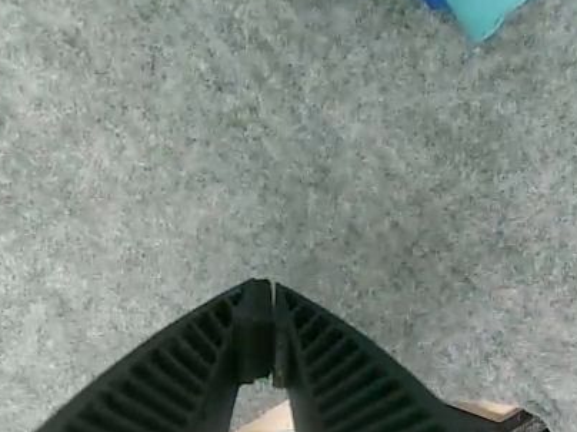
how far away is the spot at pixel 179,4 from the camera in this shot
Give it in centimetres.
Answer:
20.5 centimeters
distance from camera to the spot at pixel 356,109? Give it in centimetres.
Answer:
21.1 centimeters
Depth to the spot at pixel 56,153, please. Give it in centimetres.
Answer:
22.5 centimeters
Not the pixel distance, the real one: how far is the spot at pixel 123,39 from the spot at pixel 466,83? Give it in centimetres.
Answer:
11.2 centimeters
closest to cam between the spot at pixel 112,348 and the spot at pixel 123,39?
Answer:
The spot at pixel 123,39
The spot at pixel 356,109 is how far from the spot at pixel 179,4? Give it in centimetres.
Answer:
6.6 centimeters
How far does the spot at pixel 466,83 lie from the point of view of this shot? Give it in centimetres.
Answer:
20.5 centimeters
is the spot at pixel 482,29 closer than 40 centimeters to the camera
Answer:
Yes
